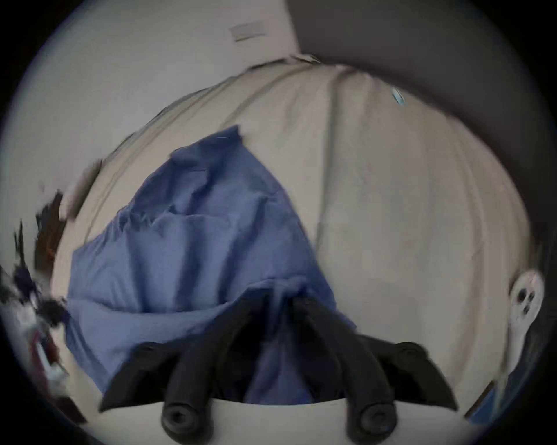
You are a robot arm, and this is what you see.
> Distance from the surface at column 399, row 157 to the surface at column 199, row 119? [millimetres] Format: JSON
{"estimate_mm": 420}
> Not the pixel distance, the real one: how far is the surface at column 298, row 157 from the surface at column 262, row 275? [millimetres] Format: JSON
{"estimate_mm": 129}
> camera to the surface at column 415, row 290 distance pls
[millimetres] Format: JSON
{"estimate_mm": 91}
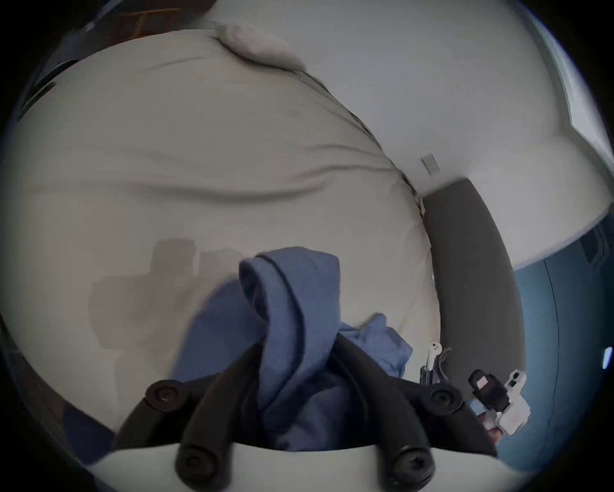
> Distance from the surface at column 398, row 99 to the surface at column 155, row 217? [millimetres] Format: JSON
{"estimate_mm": 1326}
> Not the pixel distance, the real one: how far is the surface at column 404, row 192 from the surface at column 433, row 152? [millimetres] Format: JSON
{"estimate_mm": 441}
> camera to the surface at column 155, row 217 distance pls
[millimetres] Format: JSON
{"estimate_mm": 168}
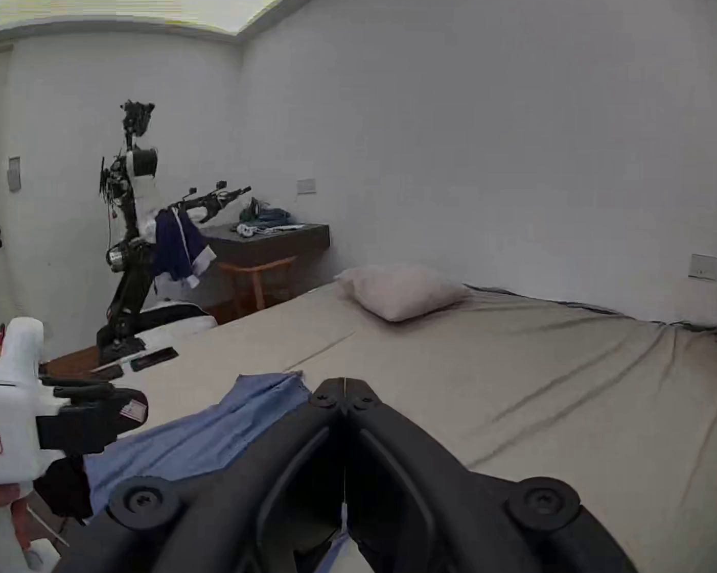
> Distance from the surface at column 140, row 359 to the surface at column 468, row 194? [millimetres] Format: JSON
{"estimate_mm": 1450}
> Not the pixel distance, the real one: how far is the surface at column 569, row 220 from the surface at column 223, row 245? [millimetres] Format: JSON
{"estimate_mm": 1675}
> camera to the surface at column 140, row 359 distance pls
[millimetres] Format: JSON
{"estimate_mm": 757}
